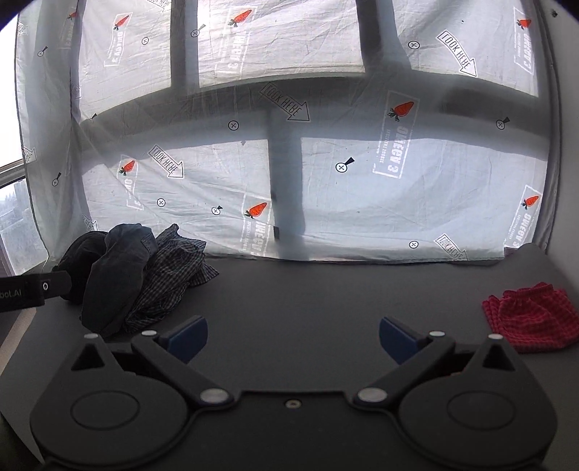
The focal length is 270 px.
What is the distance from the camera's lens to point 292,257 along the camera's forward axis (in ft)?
2.645

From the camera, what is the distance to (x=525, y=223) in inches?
25.12

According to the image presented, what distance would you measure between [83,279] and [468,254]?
46.76 inches

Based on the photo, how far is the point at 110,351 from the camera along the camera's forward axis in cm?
6.7

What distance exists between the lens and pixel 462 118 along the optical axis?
54.2cm

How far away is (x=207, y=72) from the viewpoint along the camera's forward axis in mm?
601

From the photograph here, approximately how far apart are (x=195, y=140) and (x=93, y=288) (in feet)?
1.580

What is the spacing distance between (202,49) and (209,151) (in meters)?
0.318

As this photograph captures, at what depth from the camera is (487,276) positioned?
65.7 cm

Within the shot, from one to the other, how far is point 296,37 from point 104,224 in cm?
90.9

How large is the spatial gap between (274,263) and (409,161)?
0.482m

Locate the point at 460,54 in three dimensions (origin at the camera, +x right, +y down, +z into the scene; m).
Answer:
(0.418, -0.501, 0.451)

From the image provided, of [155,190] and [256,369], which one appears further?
[155,190]

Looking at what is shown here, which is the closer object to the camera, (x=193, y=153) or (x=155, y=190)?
(x=193, y=153)

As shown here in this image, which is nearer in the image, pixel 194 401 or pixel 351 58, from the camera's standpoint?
pixel 194 401

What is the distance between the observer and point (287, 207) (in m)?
0.742

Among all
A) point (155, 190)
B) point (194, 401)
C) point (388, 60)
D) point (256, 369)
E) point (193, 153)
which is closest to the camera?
point (194, 401)

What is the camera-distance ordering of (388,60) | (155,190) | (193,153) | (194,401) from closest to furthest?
1. (194,401)
2. (388,60)
3. (193,153)
4. (155,190)

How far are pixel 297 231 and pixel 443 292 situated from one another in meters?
0.440

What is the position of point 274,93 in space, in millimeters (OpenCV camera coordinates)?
(-56, -404, 604)

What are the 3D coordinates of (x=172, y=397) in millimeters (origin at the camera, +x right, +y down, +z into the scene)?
(-29, 34, 51)

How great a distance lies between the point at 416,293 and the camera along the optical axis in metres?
0.629

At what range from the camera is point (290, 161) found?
677 millimetres
